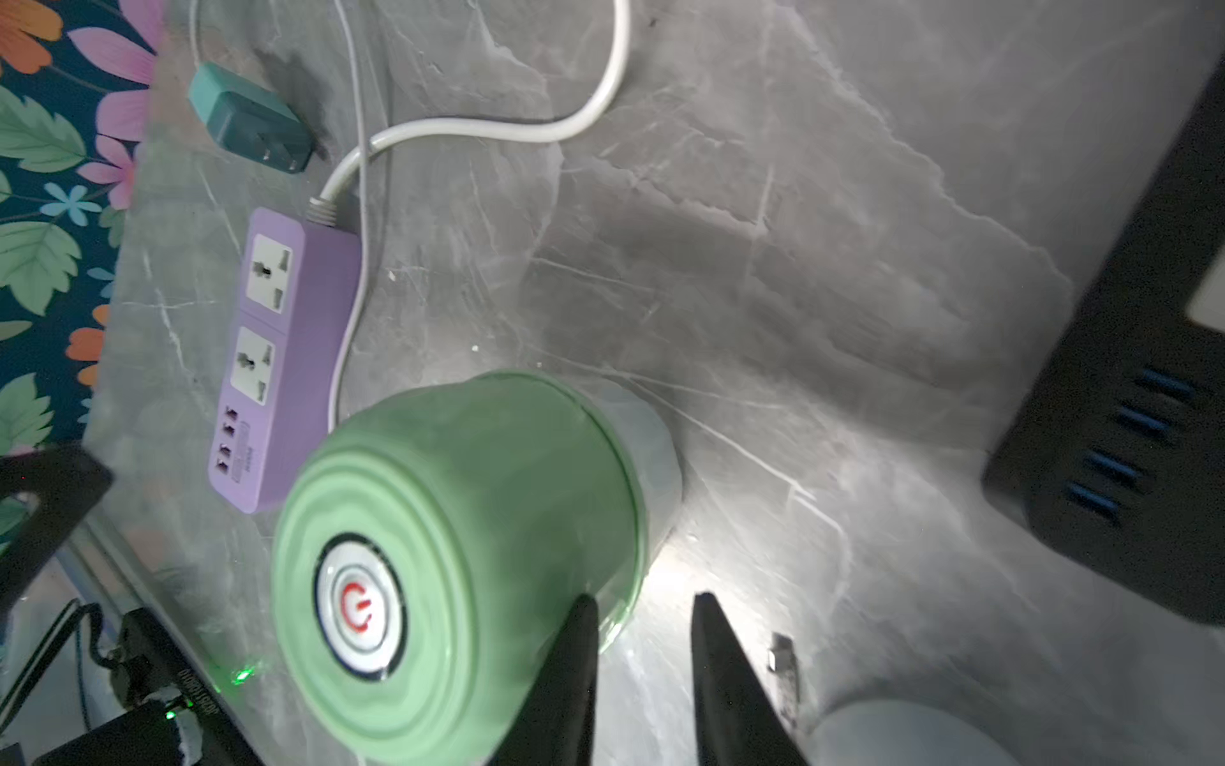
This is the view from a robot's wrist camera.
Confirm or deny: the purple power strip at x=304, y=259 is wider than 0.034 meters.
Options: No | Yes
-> Yes
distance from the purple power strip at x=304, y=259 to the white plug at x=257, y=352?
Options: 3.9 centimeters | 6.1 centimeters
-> 6.1 centimeters
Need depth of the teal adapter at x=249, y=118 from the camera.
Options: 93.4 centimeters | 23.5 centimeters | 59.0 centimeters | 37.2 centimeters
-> 23.5 centimeters
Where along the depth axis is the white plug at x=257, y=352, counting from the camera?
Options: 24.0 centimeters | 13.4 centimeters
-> 24.0 centimeters
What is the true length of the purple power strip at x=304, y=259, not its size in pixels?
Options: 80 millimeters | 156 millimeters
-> 156 millimeters
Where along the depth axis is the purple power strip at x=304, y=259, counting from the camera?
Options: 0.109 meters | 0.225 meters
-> 0.225 meters
